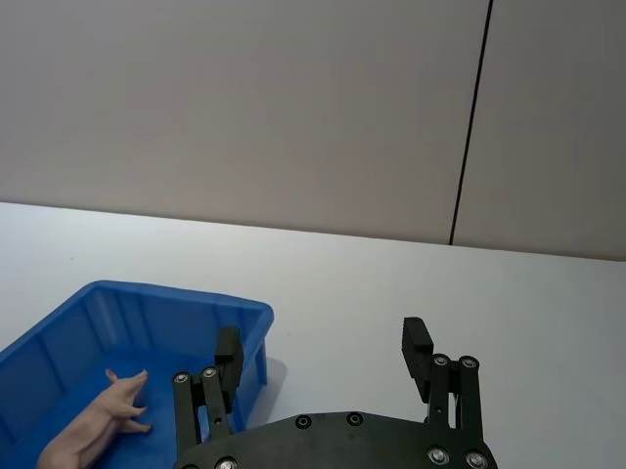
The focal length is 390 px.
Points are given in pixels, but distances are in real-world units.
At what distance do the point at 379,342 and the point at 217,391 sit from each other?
0.27 m

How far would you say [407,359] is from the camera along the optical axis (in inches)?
6.30

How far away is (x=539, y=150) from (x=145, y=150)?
553 mm

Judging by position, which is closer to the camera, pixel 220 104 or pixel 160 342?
pixel 160 342

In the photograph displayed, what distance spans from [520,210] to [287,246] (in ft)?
1.03

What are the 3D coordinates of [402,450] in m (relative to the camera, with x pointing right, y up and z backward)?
(0.022, -0.052, -0.092)

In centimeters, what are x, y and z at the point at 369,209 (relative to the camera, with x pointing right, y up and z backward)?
(8.3, 3.6, -55.4)

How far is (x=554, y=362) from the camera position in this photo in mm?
353

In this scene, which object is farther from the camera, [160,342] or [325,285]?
[325,285]

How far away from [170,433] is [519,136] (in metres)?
0.48

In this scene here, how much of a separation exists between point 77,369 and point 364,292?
0.968 ft

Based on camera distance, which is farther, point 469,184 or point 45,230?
point 45,230

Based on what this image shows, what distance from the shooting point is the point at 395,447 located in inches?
3.67

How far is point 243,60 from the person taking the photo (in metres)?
0.50

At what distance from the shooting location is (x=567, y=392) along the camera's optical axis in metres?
0.32

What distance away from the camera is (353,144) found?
0.51m

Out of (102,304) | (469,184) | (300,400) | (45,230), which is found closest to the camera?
(300,400)

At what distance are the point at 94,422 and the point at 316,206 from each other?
0.39 meters

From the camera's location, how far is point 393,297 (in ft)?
1.45

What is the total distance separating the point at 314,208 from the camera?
576 mm

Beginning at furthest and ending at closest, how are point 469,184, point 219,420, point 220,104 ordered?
point 220,104 → point 469,184 → point 219,420

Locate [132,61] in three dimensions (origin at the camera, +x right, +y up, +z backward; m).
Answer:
(-0.250, 0.244, -0.534)

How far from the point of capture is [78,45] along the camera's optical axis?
0.54 meters
